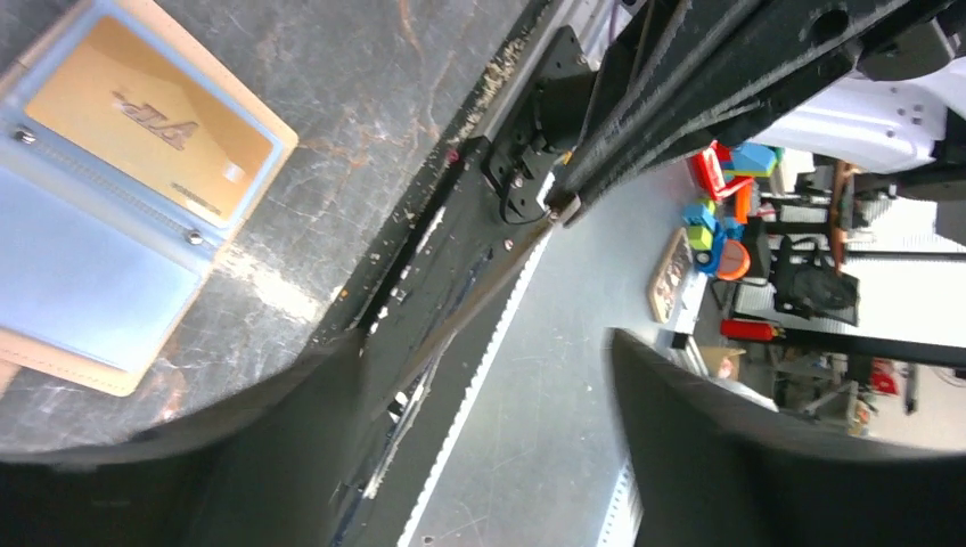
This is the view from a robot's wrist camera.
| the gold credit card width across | 0.053 m |
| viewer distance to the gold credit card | 0.211 m |
